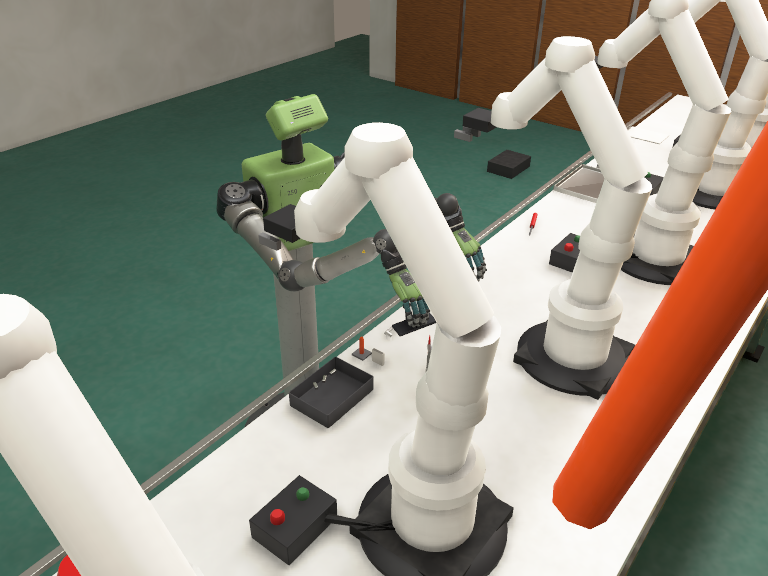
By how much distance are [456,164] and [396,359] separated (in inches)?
137.33

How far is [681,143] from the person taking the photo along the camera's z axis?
8.371 feet

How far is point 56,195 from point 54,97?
1321 mm

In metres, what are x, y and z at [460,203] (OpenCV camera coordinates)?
(0.548, -0.605, 4.969)

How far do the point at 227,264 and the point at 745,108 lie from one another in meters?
2.89

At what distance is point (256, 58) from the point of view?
7471 millimetres

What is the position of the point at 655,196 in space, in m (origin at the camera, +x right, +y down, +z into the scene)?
(1.084, -0.365, 2.771)

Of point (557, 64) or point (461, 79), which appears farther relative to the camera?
point (461, 79)

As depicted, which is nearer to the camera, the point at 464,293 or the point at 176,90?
the point at 464,293

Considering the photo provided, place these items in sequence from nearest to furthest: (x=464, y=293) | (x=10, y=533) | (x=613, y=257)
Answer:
(x=464, y=293)
(x=613, y=257)
(x=10, y=533)

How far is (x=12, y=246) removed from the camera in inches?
173.38

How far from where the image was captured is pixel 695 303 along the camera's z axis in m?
0.57

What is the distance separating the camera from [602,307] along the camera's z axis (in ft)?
6.98

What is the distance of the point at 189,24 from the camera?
6.65m

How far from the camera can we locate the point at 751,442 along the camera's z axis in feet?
10.06

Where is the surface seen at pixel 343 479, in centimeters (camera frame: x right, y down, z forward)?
(-11.0, 52.2, 189.1)

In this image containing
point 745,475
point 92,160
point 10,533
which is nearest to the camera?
point 10,533

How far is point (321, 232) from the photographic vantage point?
1.47 metres

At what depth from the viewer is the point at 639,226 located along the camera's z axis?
2775mm

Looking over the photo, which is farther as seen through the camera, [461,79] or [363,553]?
[461,79]

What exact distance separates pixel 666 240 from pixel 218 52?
5.61 metres

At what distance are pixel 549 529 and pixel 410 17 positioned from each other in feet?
19.41

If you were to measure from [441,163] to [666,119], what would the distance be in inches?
71.73
